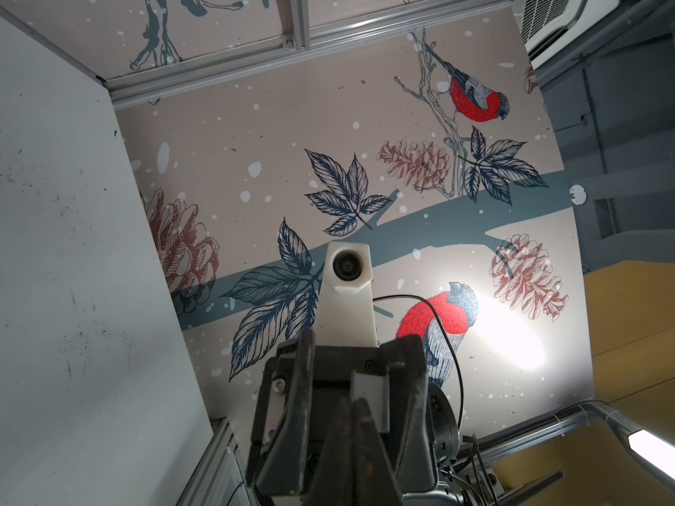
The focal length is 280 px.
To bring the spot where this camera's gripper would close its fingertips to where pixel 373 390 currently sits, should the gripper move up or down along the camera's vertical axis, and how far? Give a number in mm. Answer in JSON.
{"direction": "down", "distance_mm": 25}

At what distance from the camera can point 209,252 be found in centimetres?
66.6

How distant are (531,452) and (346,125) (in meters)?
0.949

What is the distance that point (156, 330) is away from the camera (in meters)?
0.536

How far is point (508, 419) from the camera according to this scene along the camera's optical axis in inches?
29.30

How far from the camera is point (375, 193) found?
2.146 ft

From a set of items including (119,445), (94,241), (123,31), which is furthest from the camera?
(123,31)

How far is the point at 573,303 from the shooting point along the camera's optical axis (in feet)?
2.278

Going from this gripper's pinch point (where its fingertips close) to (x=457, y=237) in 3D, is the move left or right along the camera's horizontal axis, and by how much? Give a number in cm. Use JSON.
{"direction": "right", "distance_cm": 28.1}

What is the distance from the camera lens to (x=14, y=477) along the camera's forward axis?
284 mm

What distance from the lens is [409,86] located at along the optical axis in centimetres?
65.2

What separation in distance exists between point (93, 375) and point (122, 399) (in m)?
0.058

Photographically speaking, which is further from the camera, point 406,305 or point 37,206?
point 406,305

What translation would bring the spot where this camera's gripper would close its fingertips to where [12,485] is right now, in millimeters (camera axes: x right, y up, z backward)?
(-303, -152, -187)

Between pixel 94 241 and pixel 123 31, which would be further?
pixel 123 31

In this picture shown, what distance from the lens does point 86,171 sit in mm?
471

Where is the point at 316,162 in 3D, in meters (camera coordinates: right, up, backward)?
(-0.046, 0.195, -0.652)

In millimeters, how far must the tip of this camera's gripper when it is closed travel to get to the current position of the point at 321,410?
80

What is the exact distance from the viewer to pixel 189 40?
568 mm

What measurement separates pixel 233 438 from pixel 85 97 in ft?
2.371

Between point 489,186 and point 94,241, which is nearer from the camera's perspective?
point 94,241

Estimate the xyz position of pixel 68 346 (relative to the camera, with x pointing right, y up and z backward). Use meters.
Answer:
(-0.329, -0.107, -0.367)

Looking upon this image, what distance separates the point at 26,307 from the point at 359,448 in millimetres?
437

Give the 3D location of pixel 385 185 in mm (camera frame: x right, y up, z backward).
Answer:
(112, 146, -654)

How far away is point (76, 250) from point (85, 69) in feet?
1.226

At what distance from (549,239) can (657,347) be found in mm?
689

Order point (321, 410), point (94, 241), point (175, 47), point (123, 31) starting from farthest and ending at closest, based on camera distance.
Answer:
point (175, 47), point (123, 31), point (94, 241), point (321, 410)
